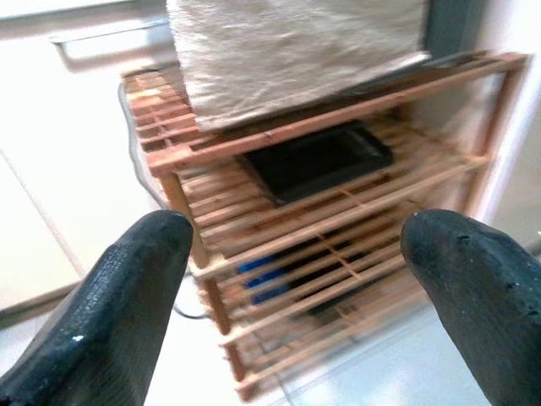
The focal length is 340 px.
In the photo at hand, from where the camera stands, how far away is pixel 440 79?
1.603 ft

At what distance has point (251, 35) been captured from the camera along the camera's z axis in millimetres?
347

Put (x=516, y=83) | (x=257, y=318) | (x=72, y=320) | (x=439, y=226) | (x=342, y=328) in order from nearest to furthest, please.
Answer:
1. (x=72, y=320)
2. (x=439, y=226)
3. (x=516, y=83)
4. (x=257, y=318)
5. (x=342, y=328)

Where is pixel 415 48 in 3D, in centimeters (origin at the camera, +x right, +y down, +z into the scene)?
(18.5, -19.3, 43.2)

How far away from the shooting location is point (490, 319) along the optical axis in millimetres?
68

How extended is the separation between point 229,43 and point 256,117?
0.284 feet

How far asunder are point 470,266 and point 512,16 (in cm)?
61.6

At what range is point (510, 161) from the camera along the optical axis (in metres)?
0.620

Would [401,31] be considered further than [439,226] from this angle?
Yes

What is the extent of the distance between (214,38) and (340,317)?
700 millimetres

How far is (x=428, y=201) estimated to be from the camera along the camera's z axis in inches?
30.77

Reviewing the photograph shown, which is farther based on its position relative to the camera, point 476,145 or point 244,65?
point 476,145

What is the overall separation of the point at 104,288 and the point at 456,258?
0.075m

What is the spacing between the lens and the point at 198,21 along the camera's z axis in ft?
1.070

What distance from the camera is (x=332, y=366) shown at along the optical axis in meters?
0.799

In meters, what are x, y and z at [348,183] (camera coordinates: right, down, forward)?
(0.136, -0.029, 0.593)

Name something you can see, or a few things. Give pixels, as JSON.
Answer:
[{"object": "black tray", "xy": [317, 161]}]

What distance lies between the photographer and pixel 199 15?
0.324 meters
